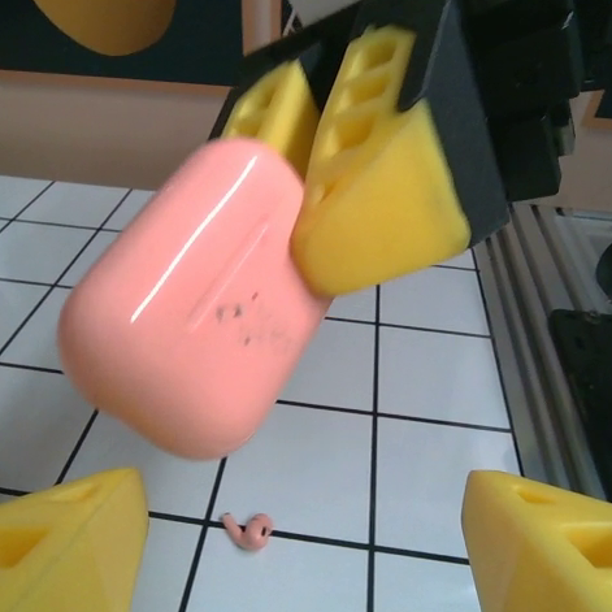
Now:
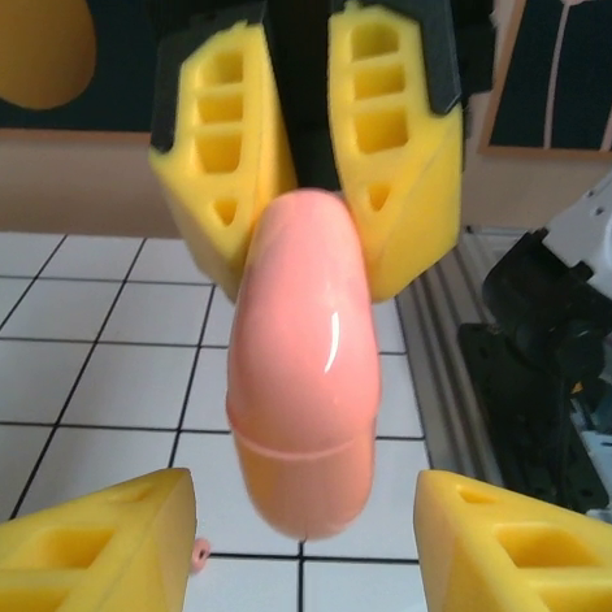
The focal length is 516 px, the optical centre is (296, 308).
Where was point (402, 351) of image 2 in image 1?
[486, 334]
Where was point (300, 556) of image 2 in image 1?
[371, 545]
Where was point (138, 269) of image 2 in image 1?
hidden
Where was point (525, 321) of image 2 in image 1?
out of view
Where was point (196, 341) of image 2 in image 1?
hidden
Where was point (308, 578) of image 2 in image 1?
[379, 571]
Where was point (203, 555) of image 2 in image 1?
[265, 532]
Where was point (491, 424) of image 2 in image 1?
[588, 422]
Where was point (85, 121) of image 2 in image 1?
[158, 71]
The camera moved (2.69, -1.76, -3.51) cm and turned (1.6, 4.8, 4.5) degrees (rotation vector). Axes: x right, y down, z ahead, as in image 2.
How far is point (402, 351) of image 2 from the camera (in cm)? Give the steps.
Same point in image 1: (486, 334)
Lens distortion: small
With the camera's turn undone = (486, 334) rotated by (-1.6, -4.8, -4.5) degrees = (440, 335)
Parallax in x = 440 - 402 = 38 px
Pixels from centre = 440 - 296 = 144 px
Depth = (focal length · move right - pixels from centre · move ahead) / parallax = (516 · 2.69 - 144 · (-3.51)) / 38 = (1388.04 - (-505.44)) / 38 = 1893.48 / 38 = 49.8 cm
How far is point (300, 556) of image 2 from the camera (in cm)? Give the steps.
Same point in image 1: (371, 545)
Lens distortion: small
With the camera's turn undone = (371, 545) rotated by (-1.6, -4.8, -4.5) degrees = (347, 555)
Parallax in x = 347 - 300 = 47 px
Pixels from centre = 347 - 296 = 51 px
Depth = (focal length · move right - pixels from centre · move ahead) / parallax = (516 · 2.69 - 51 · (-3.51)) / 47 = (1388.04 - (-179.01)) / 47 = 1567.05 / 47 = 33.3 cm
